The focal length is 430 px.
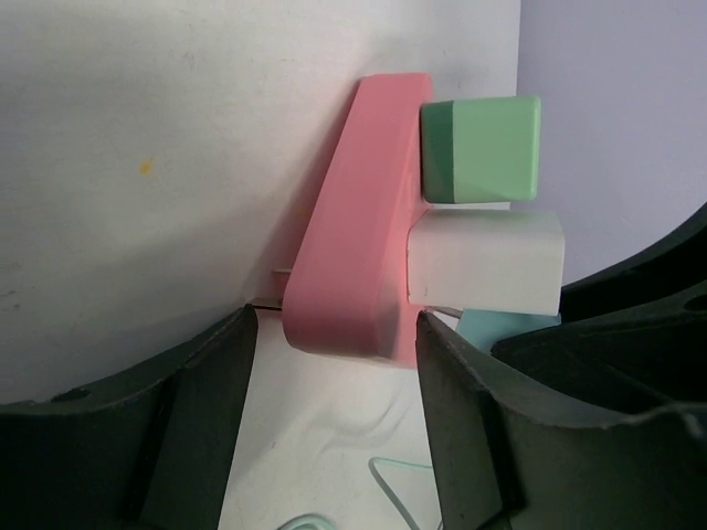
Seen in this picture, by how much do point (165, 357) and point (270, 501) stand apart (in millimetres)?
112

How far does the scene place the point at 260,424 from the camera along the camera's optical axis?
0.547 ft

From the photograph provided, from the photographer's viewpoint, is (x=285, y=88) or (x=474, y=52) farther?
(x=474, y=52)

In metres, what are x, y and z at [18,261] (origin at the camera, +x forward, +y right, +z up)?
(0.090, -0.070, 0.001)

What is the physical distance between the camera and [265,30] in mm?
143

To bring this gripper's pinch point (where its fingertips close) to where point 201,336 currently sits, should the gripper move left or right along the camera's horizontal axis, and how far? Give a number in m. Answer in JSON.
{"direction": "left", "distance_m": 0.034}

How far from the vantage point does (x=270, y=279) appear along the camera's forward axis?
161mm

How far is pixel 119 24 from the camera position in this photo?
3.98 inches

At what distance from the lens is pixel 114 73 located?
10.2 centimetres

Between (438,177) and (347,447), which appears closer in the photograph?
(438,177)

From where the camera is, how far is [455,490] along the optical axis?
0.090m

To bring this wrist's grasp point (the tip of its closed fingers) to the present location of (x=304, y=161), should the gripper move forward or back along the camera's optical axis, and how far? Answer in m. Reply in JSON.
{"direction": "forward", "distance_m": 0.020}

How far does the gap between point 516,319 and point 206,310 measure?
0.132 meters

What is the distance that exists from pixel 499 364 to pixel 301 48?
13.2 cm

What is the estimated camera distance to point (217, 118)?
0.130 meters

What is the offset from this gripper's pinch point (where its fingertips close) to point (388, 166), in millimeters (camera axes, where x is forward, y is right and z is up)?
(9, 19, 55)

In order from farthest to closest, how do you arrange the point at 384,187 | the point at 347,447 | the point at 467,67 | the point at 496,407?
the point at 467,67 → the point at 347,447 → the point at 384,187 → the point at 496,407

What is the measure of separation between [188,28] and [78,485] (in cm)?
11.3

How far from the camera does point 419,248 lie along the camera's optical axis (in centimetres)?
17.0

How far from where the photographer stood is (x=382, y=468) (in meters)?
0.287

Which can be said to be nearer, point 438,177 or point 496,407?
point 496,407

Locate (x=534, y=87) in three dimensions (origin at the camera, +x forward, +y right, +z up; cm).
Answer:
(56.6, 24.1, 23.8)

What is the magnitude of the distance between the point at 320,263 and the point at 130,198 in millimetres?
58

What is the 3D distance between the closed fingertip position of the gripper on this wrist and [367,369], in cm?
10.6

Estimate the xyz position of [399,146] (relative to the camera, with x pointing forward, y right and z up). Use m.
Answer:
(0.162, 0.018, 0.046)

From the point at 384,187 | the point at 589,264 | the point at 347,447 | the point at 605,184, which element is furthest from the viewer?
the point at 589,264

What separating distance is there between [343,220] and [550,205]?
21.56 inches
